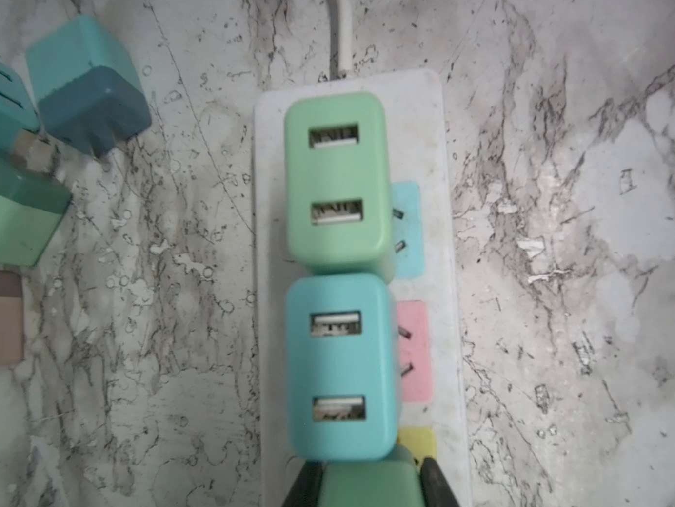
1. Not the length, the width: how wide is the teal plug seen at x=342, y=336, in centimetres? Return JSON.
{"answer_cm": 2.7}
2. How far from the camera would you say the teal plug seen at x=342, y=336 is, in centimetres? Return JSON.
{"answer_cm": 7.6}
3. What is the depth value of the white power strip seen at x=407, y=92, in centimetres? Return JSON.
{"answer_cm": 12.7}
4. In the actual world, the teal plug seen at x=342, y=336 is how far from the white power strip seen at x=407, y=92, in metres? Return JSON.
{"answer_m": 0.098}
